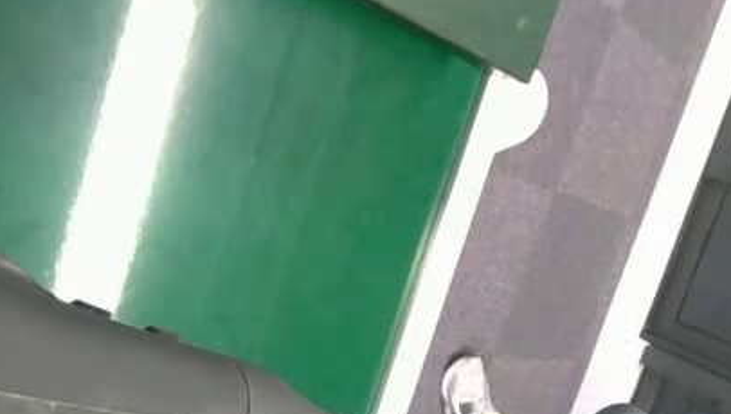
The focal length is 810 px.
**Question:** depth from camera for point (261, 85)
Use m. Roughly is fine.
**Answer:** About 0.6 metres

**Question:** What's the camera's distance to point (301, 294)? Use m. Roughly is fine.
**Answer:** About 0.7 metres

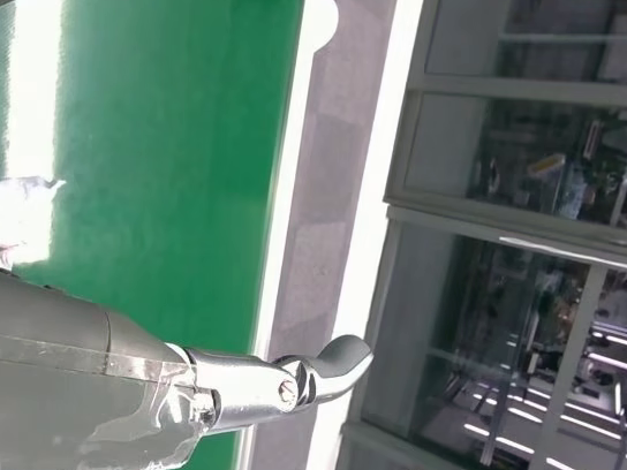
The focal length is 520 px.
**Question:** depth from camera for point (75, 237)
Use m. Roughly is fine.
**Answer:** About 0.5 metres

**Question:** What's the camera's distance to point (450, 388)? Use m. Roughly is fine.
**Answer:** About 3.5 metres

